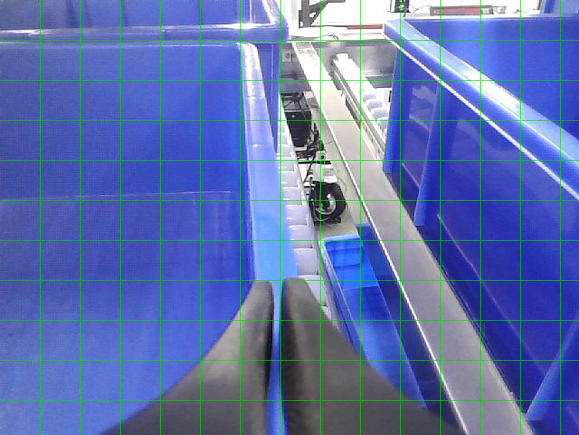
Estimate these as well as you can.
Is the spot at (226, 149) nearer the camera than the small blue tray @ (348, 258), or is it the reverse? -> The spot at (226, 149).
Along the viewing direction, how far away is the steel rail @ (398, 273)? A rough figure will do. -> 332 millimeters.
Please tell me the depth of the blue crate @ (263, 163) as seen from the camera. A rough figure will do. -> 229 millimeters.
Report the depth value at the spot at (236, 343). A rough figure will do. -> 84 millimeters.
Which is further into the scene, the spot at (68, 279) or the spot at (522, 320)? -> The spot at (68, 279).
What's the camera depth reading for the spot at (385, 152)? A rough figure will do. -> 501 millimeters.
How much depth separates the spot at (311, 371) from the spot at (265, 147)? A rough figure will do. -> 170 millimeters.
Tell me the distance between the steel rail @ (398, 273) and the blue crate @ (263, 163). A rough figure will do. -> 160 millimeters.
